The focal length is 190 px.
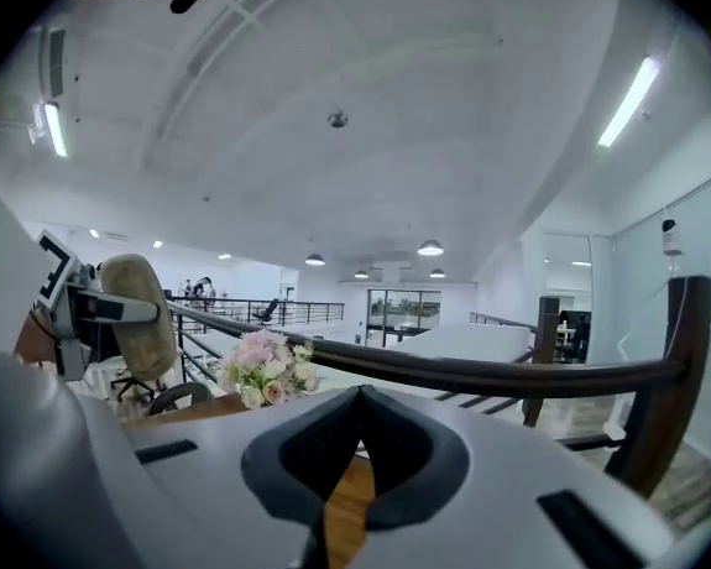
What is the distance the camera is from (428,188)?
3.275 meters

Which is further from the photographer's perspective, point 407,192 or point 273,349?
point 407,192

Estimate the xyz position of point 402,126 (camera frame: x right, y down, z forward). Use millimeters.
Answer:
(619, -2173, 2110)

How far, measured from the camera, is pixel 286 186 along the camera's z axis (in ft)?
11.747

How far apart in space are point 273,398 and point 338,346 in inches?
10.51

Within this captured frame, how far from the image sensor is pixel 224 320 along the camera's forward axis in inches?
34.45

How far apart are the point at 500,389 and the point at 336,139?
3.288 metres

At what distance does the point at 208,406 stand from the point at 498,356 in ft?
6.769

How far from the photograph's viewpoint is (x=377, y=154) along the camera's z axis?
267.5cm

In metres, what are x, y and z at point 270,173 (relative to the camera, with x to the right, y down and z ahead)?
(-1.640, -2.126, 3.169)

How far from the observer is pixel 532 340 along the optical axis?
1.360 m

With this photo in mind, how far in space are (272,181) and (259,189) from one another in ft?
1.584

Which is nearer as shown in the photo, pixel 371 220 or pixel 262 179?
pixel 262 179

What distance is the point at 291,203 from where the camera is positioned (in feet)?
13.866

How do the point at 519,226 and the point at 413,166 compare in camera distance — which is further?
the point at 413,166

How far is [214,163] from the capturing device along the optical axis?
265.7 centimetres

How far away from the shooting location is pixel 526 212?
1456 mm
